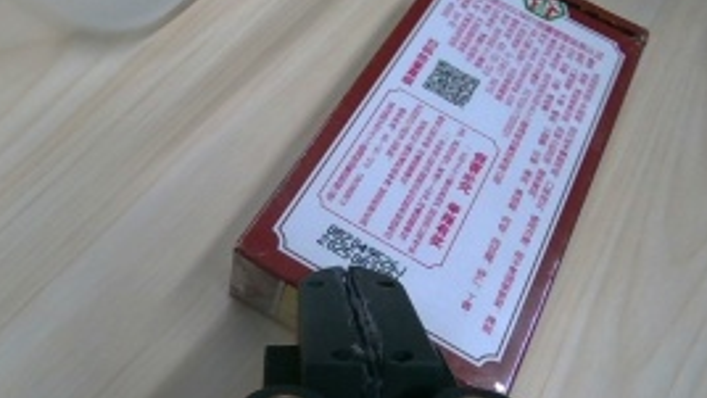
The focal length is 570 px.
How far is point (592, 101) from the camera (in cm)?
15.2
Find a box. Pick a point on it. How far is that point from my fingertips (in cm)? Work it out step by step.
Where the fingertips would meet: at (344, 317), depth ≈ 11.4 cm
Box: at (436, 183), depth ≈ 13.3 cm
Ahead = object depth − fingertip depth = 13.3 − 11.4 = 1.9 cm
Right of the fingertips ≈ 2.3 cm
Down from the fingertips ≈ -3.0 cm
Distance = √(ahead² + right² + down²) = √(1.9² + 2.3² + (-3.0)²) = 4.2 cm
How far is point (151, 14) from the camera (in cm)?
15.6
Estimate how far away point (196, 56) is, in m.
0.16
